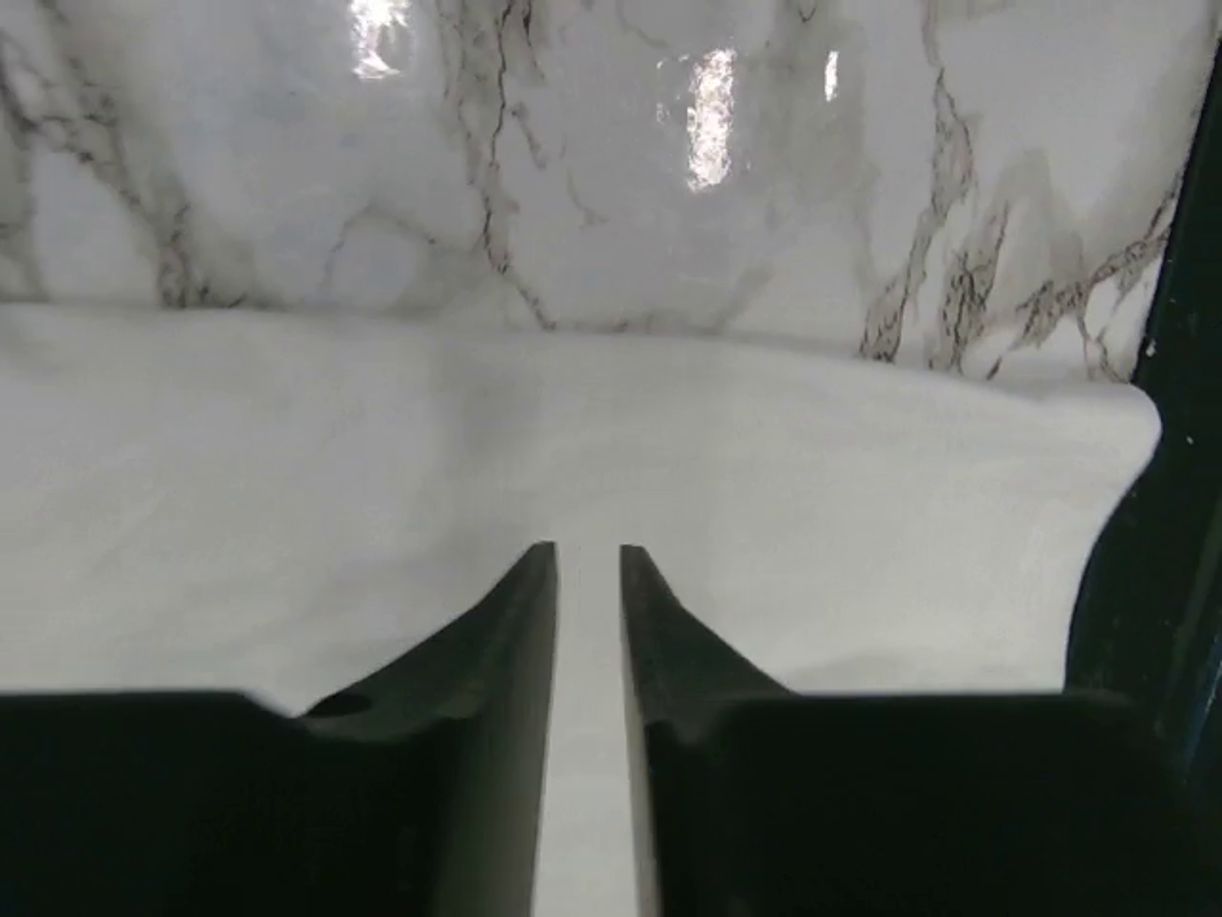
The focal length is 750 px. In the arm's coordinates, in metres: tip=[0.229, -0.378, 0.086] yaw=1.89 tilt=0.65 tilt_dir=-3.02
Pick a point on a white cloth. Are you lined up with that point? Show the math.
White cloth: at (252, 501)
Where the gripper would land if it went straight down: (559, 481)
Error right in the image ≈ -0.080 m
Error up in the image ≈ 0.000 m
Image right, in the arm's axes = (cos(yaw), sin(yaw)) = (cos(1.89), sin(1.89)) = (-0.314, 0.949)
Image up, in the arm's axes = (-sin(yaw), cos(yaw)) = (-0.949, -0.314)
Move = error right * image right + error up * image up = -0.080 * (-0.314, 0.949) + 0.000 * (-0.949, -0.314) = (0.025, -0.076) m
Goal = tip + move = (0.229, -0.378) + (0.025, -0.076) = (0.254, -0.454) m
Length of the move = sqrt(0.025^2 + (-0.076)^2) = 0.080 m
Lined up (within 0.02 m)? 0.080 >= 0.02, so no
